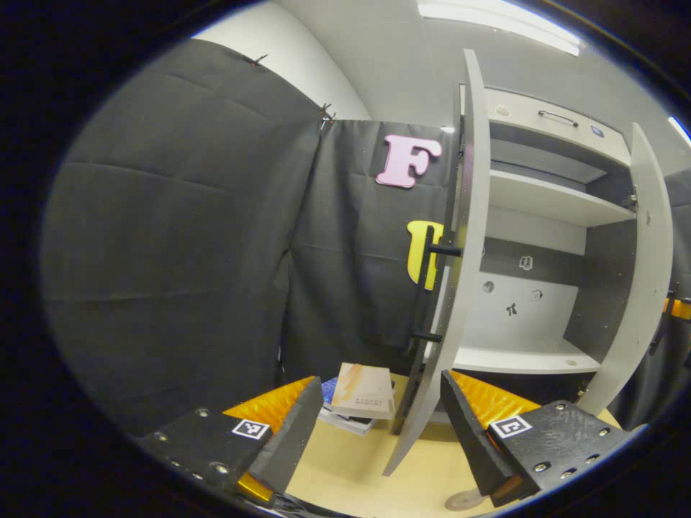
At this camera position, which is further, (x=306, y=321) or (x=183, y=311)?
(x=306, y=321)

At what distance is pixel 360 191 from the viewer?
3.201 feet

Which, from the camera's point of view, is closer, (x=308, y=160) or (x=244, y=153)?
(x=244, y=153)

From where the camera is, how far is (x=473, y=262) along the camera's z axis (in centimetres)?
15.6

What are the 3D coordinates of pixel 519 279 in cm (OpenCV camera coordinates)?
(53.2, 7.1, 56.0)

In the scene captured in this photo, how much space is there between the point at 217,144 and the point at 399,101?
87.74 inches

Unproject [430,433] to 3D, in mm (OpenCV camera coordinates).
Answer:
(225, 579, 447)

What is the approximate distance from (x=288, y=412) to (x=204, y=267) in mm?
739

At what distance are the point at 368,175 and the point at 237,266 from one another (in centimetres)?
70.3

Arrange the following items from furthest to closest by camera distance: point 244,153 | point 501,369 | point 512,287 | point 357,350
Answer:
point 357,350 > point 244,153 > point 512,287 > point 501,369

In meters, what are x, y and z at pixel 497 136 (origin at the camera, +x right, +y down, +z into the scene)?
(0.389, -0.380, 0.431)

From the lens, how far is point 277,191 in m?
0.910

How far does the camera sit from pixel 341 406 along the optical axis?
49.8cm

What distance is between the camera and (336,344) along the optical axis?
933mm

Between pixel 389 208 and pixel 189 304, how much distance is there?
87.8cm

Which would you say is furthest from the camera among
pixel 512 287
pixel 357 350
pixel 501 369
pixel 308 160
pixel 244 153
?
pixel 308 160

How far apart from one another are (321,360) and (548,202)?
3.561 feet

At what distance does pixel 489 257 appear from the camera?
0.598 metres

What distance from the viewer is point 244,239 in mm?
801

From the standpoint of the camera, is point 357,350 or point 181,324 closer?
point 181,324

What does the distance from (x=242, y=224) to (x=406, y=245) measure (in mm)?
648

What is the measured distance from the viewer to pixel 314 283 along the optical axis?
975 mm

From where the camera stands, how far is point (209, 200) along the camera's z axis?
666 mm
